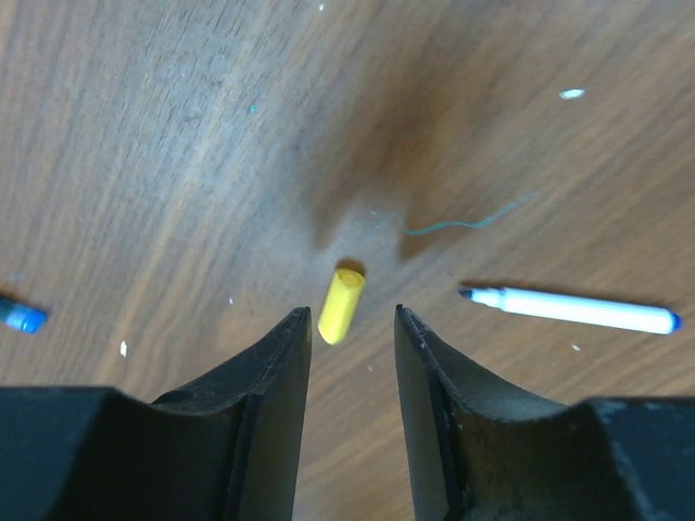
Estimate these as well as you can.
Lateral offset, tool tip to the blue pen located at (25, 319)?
145 mm to the left
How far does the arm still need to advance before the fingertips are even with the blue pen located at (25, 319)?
19 mm
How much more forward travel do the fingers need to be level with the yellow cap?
20 mm
